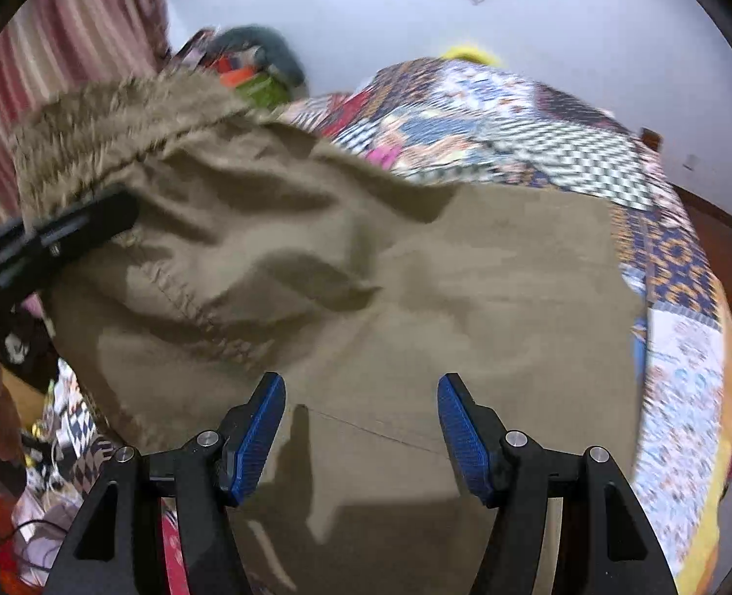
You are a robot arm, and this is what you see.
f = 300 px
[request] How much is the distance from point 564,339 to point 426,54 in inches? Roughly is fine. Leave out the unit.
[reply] 58
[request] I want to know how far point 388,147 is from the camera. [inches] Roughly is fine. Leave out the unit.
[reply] 16
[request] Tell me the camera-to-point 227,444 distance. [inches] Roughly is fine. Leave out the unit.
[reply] 3
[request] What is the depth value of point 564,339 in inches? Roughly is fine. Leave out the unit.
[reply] 6
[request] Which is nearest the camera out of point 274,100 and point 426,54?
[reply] point 426,54
